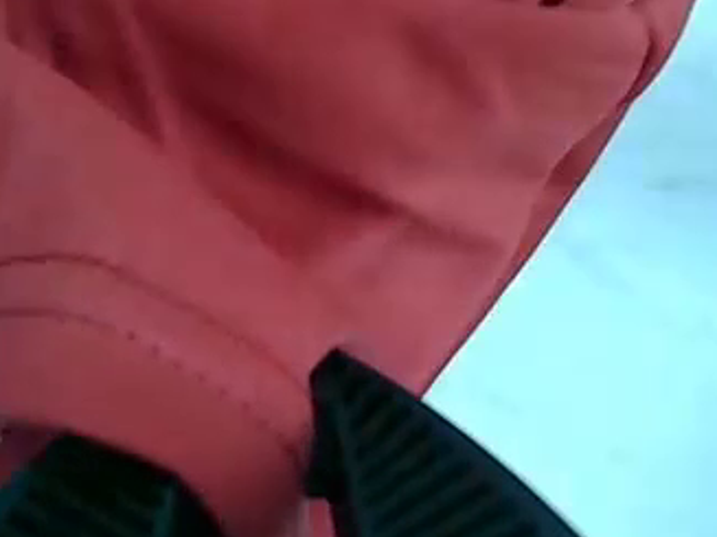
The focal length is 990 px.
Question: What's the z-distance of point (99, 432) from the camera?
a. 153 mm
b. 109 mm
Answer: b

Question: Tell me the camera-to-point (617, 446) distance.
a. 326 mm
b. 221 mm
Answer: b

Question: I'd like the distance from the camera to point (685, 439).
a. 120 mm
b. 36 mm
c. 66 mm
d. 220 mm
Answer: d

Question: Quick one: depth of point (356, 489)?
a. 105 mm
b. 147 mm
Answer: a

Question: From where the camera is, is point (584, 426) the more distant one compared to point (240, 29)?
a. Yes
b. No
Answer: a

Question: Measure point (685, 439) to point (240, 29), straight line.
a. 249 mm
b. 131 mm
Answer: b

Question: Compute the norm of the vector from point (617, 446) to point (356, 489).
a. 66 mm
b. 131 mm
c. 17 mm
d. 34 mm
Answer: b

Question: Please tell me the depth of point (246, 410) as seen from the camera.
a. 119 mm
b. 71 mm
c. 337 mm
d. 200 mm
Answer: a

